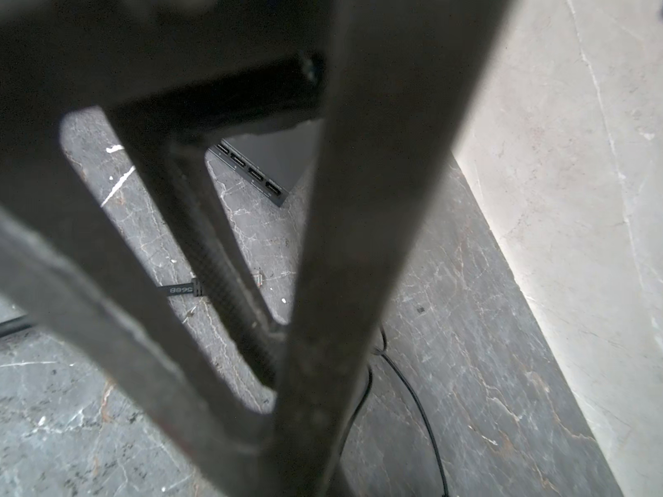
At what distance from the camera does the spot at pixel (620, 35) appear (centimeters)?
around 30.3 cm
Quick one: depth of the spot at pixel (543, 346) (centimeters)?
around 34.3 cm
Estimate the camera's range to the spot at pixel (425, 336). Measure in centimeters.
around 25.5 cm
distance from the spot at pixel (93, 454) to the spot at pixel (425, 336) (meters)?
around 0.236 m
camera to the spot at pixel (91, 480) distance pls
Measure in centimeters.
around 11.6 cm
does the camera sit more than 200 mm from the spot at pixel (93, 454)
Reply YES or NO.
NO
